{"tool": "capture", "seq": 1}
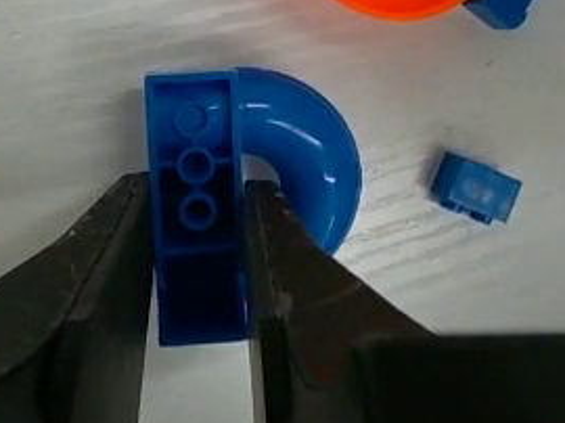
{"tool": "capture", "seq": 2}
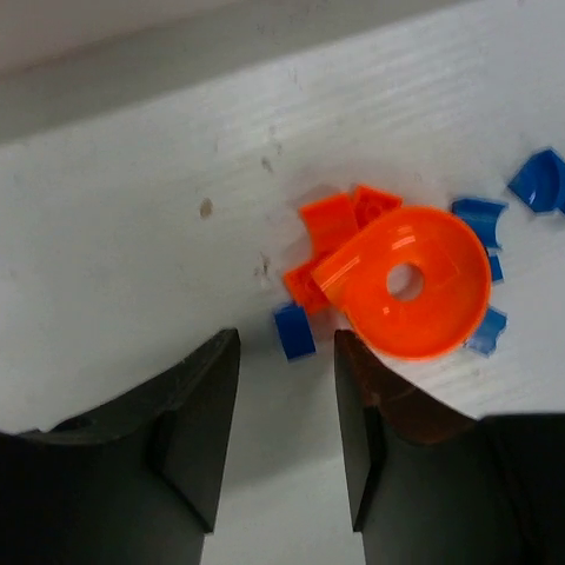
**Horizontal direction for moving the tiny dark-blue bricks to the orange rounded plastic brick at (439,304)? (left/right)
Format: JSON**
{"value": "right"}

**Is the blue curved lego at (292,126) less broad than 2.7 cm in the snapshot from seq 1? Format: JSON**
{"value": true}

